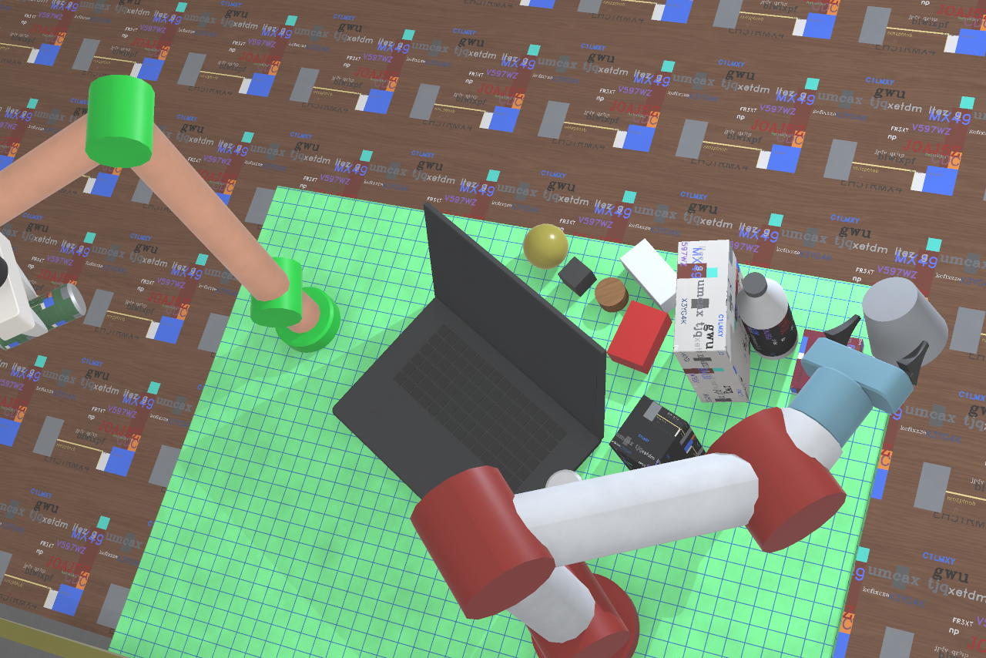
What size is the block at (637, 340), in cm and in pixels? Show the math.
Real span ≈ 9.0 cm
Edge pixels: (626, 365), (653, 308)
Apparent span = √((653 − 626)² + (365 − 308)²) = 63 px
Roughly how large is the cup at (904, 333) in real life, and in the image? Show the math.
Real span ≈ 10.5 cm
Edge pixels: (868, 290), (929, 362)
Apparent span = √((929 − 868)² + (362 − 290)²) = 94 px
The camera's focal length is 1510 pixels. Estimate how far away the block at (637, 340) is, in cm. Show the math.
Depth = focal length × real span / apparent span = 1510 × 9.0 / 63 = 215.7 cm
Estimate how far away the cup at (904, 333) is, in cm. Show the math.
Depth = focal length × real span / apparent span = 1510 × 10.5 / 94 = 168.7 cm
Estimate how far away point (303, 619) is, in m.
2.16
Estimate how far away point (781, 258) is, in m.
2.98
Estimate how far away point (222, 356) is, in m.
2.36
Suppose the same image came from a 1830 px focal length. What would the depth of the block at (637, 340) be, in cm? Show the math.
Depth = focal length × real span / apparent span = 1830 × 9.0 / 63 = 261.4 cm
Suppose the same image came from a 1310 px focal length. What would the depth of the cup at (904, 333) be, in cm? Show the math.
Depth = focal length × real span / apparent span = 1310 × 10.5 / 94 = 146.3 cm
